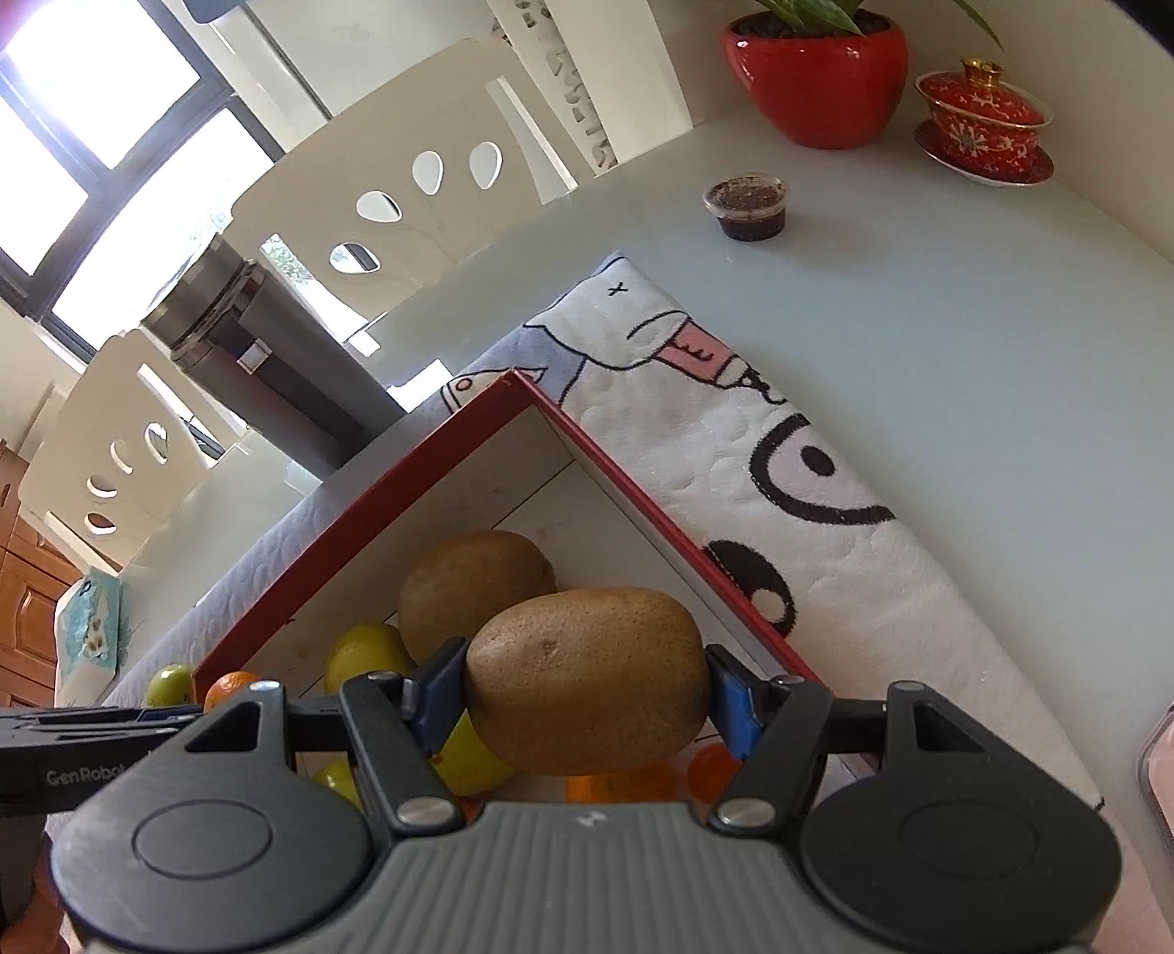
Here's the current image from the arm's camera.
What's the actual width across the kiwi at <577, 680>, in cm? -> That'd be about 5.3 cm.
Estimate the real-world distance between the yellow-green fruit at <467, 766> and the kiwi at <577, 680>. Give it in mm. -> My estimate is 95 mm.
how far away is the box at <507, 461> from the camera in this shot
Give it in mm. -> Approximately 242 mm.
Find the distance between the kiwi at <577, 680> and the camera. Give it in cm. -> Close to 10.9 cm.
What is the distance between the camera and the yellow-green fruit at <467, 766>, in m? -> Around 0.176 m.
